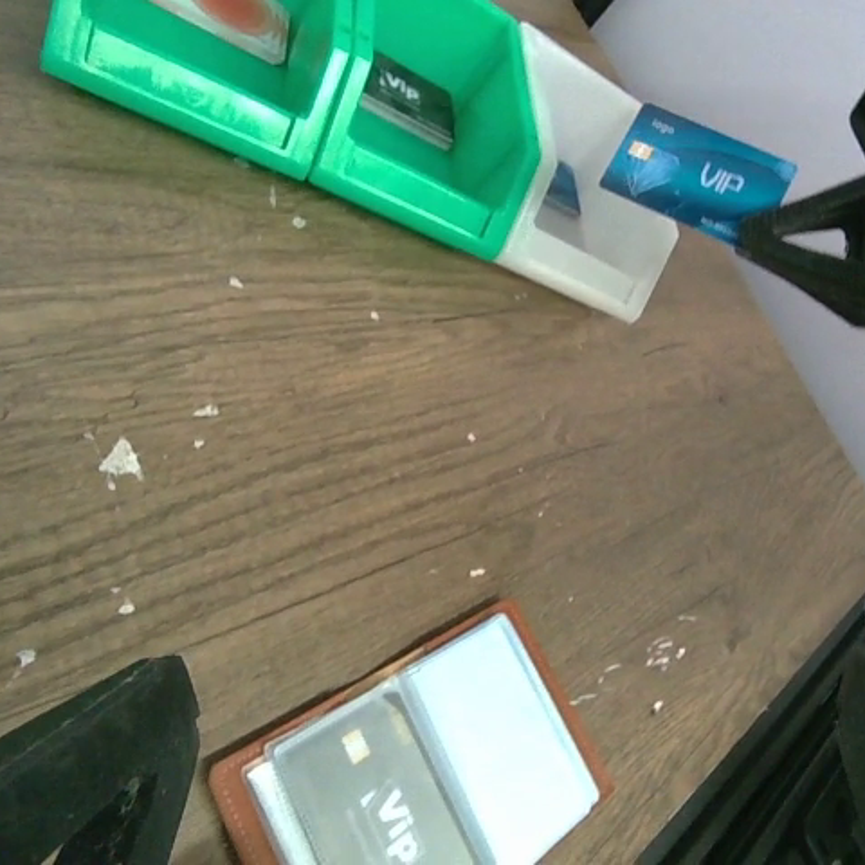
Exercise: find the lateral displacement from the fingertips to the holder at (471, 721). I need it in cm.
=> Left 1.9 centimeters.
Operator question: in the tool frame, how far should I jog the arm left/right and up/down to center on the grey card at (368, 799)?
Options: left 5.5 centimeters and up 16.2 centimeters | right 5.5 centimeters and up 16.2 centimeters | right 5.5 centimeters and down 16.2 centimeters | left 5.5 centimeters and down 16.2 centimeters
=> left 5.5 centimeters and down 16.2 centimeters
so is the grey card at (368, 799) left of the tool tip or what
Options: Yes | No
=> Yes
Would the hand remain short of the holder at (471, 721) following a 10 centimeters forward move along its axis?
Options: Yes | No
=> Yes
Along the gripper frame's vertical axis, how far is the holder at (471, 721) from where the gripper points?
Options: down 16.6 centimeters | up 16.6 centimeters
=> down 16.6 centimeters
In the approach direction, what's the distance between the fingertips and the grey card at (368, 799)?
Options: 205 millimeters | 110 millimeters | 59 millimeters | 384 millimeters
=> 110 millimeters
